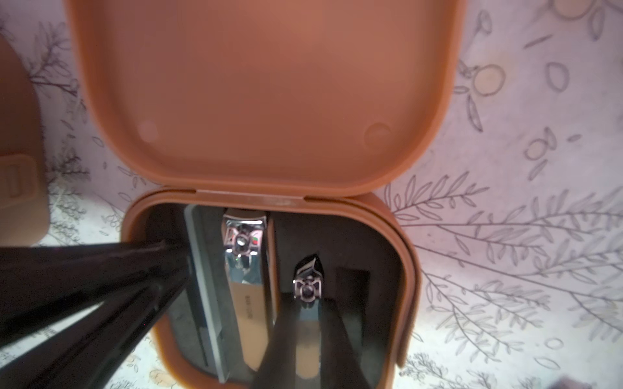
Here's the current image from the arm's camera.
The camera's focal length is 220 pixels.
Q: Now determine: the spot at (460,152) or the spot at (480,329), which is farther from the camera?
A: the spot at (480,329)
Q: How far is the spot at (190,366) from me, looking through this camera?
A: 0.115 m
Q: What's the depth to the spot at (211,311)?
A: 0.102 m
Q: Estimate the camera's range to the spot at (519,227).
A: 0.079 m
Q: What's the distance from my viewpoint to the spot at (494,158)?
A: 0.072 m
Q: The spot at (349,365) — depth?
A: 0.062 m
